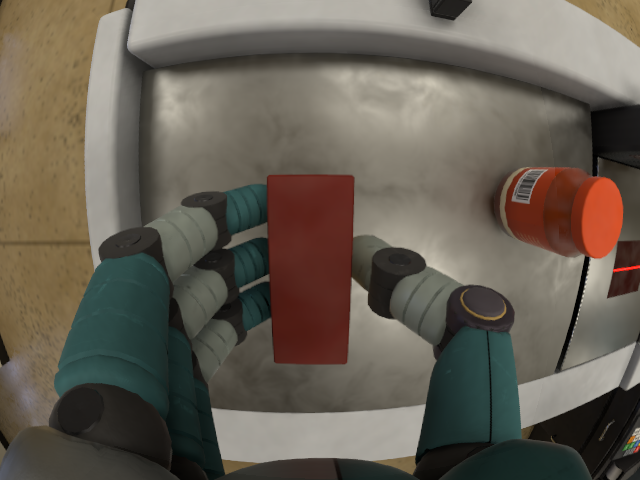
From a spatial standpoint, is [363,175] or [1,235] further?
[1,235]

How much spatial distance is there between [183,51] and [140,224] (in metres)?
0.21

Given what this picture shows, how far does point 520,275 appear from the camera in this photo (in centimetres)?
36.5

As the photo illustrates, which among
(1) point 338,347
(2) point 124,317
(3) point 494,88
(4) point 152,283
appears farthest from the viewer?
(3) point 494,88

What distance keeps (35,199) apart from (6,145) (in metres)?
0.49

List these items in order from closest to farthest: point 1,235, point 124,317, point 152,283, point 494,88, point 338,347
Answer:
point 124,317 → point 152,283 → point 338,347 → point 494,88 → point 1,235

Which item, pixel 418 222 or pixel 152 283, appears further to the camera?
pixel 418 222

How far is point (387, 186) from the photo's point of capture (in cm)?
33.7

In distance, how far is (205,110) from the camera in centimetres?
31.3

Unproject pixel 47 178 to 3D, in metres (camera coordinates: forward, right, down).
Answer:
(1.150, -1.471, -0.332)

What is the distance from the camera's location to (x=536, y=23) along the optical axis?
9.27 inches

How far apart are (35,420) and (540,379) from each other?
343.7 cm

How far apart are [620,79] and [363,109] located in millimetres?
417

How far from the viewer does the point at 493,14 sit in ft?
0.77

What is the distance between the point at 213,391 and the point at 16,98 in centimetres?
211.1

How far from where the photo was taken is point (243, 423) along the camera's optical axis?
399 mm

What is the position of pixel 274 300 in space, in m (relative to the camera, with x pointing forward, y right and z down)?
(0.162, -0.025, 0.033)

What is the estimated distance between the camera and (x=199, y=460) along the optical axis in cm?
7.6

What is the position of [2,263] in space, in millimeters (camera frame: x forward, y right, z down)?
(1228, -2123, 157)

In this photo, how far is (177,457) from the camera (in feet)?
0.23

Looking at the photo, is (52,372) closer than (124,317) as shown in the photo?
No

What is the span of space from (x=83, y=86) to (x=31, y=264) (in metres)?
1.08

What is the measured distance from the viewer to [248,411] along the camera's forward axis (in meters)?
0.40
